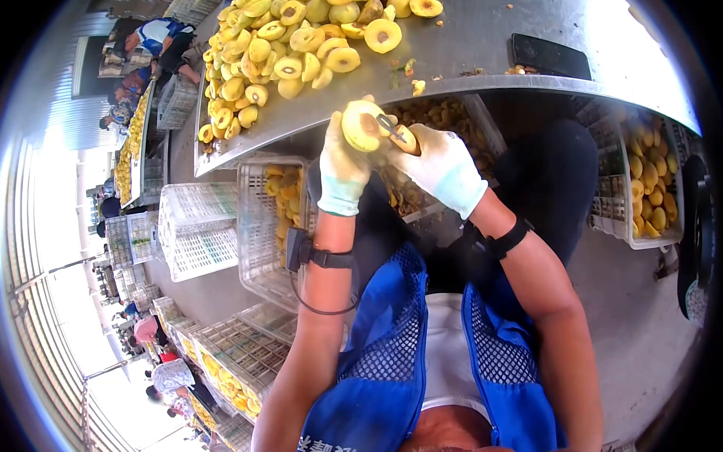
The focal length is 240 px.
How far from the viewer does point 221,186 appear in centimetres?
103.2

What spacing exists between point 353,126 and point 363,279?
0.28 m

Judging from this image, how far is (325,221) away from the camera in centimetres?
35.6

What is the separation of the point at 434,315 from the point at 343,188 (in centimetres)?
22.6

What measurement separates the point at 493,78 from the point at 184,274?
4.149 ft

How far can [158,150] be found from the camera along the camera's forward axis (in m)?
1.85

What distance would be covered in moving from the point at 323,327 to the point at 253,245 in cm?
70.9

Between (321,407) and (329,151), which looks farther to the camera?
(329,151)

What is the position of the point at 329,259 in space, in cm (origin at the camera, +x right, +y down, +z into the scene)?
(-5.0, 5.1, 35.6)

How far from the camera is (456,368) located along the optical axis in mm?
213

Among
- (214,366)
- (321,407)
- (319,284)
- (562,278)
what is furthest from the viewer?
(214,366)

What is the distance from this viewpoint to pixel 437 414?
0.15 meters

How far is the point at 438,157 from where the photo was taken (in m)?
0.26

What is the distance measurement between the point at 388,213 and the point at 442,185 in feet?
0.62

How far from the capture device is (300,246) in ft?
1.17

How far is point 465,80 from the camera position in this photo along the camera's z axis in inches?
11.23

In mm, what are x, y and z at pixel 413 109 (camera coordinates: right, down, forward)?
(169, -378, 678)

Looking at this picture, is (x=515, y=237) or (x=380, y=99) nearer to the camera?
(x=515, y=237)

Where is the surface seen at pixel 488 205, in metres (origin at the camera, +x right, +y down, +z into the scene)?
(0.152, -0.026, 0.251)

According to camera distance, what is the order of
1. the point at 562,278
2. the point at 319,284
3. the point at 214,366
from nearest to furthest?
the point at 562,278 < the point at 319,284 < the point at 214,366

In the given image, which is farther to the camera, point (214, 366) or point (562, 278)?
point (214, 366)

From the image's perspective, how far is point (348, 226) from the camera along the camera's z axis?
35.7 centimetres

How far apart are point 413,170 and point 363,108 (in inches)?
4.19
